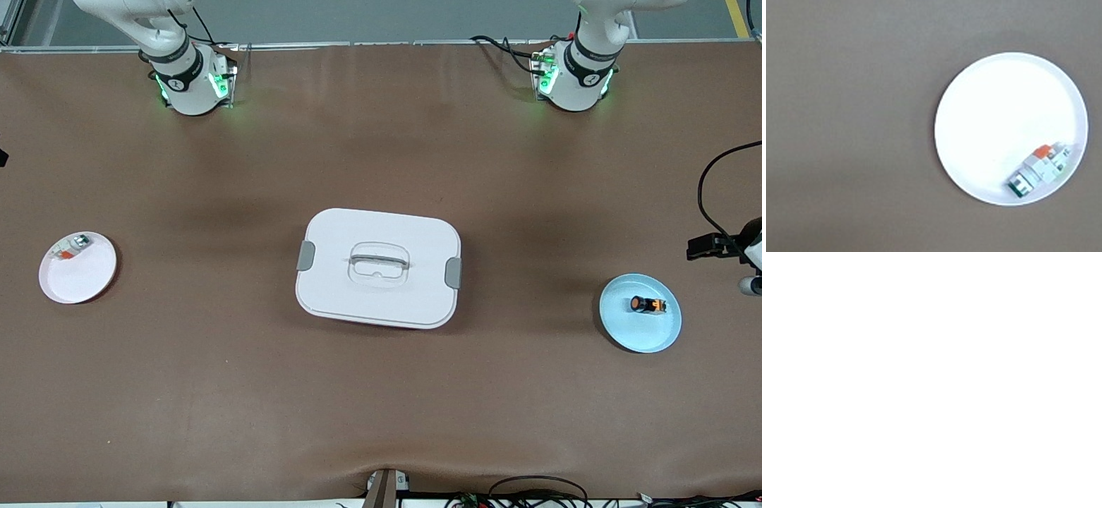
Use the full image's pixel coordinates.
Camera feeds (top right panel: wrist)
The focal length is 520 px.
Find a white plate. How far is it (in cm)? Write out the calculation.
Location: (992, 122)
Endpoints: (934, 129), (1088, 129)
Apparent span = 1088 − 934 = 154 px
True span ≈ 18.6 cm
Depth = focal length × true span / apparent span = 520 × 18.6 / 154 = 62.8 cm
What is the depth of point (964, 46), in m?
0.630
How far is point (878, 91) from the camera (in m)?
0.635
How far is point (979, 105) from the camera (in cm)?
63.1
